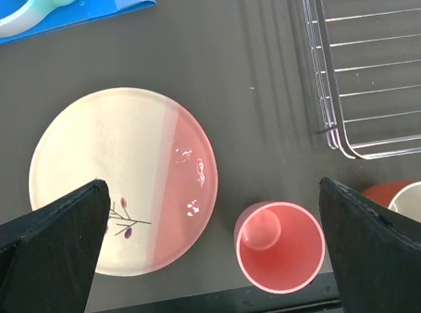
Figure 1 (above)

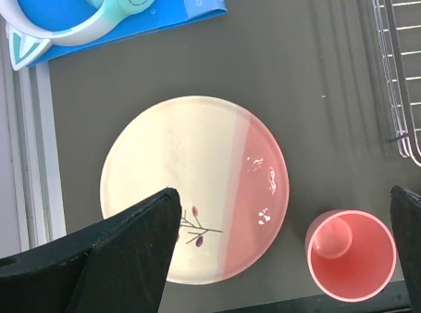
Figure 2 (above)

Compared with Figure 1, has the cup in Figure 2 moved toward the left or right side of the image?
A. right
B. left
A

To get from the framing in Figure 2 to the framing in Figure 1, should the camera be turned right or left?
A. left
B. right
B

